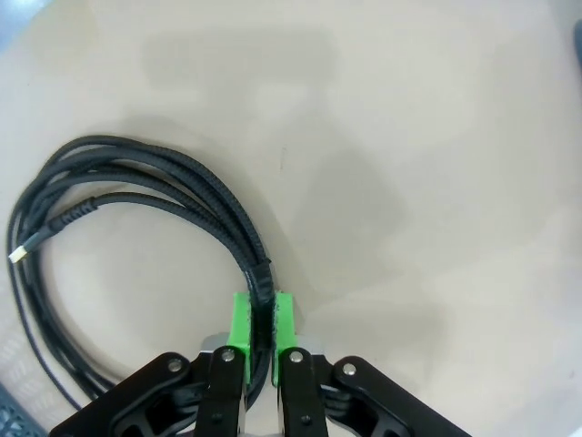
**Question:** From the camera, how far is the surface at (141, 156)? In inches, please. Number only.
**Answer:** 5.0

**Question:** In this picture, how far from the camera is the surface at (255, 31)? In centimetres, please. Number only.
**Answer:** 11.7

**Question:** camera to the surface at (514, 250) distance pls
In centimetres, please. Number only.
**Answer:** 15.4

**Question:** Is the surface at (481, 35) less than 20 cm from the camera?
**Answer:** Yes.

